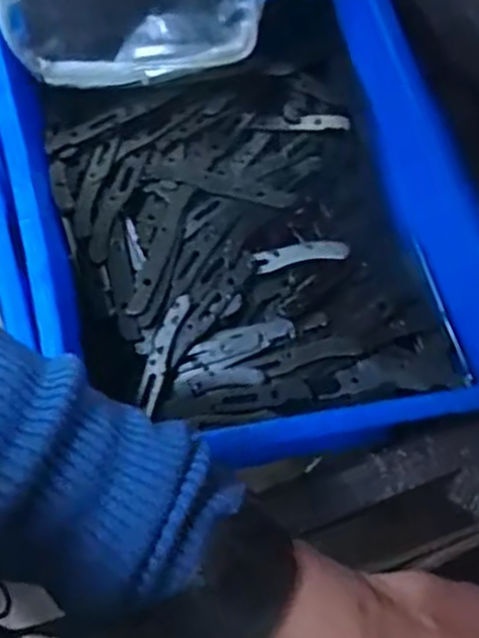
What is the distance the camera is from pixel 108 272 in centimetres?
55.1

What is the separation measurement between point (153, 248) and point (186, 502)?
32.7cm

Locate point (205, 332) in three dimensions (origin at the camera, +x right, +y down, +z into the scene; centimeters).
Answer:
(-2.5, 0.9, 55.2)

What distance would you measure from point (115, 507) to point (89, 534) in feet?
0.040

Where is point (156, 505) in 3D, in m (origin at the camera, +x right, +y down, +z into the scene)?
(-0.029, 0.064, 0.262)

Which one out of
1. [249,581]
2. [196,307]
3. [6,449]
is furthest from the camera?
[196,307]

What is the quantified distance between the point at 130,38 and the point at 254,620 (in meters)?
0.454

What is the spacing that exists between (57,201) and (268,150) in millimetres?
170

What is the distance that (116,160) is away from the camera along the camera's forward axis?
0.588 meters

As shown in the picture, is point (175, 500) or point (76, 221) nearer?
point (175, 500)

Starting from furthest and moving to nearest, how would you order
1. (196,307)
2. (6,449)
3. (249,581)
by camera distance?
(196,307)
(249,581)
(6,449)

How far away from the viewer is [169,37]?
57.7cm

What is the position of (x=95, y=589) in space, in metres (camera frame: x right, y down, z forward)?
(-0.049, 0.091, 0.258)

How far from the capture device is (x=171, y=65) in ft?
1.932

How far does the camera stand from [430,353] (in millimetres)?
549

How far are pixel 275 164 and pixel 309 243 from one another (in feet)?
0.234

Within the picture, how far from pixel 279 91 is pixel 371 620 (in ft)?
1.434

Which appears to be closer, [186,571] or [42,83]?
[186,571]

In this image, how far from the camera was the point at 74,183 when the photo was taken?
57.9 cm

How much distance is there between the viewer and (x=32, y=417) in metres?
0.256

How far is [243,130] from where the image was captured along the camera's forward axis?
1.988 feet

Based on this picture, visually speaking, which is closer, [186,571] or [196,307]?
[186,571]

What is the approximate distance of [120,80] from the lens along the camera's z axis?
0.588 m
